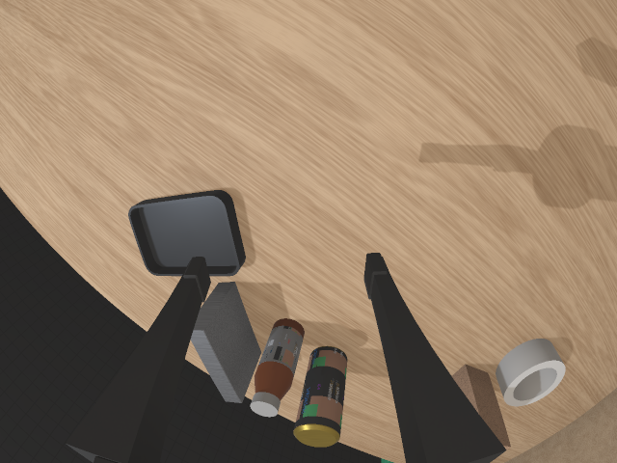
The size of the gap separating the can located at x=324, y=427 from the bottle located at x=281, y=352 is 2 cm.
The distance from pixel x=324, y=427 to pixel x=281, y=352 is 10 cm.
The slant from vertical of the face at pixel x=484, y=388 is 0°.
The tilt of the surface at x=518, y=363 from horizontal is 90°.
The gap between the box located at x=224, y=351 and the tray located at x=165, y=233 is 2 cm.
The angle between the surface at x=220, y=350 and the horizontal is 89°.
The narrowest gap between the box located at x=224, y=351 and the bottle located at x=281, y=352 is 3 cm.
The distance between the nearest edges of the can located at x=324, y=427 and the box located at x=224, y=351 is 7 cm.
